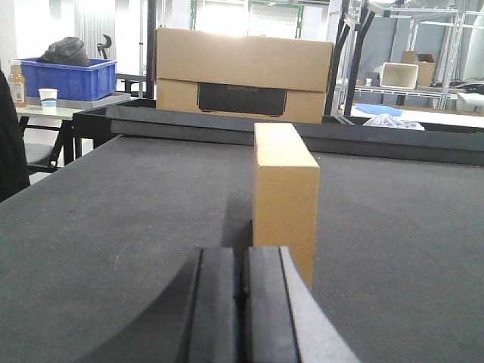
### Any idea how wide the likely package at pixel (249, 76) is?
0.212 m

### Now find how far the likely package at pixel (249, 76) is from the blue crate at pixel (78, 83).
0.978 m

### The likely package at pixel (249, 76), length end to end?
0.464 m

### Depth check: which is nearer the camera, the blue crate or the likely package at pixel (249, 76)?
the likely package

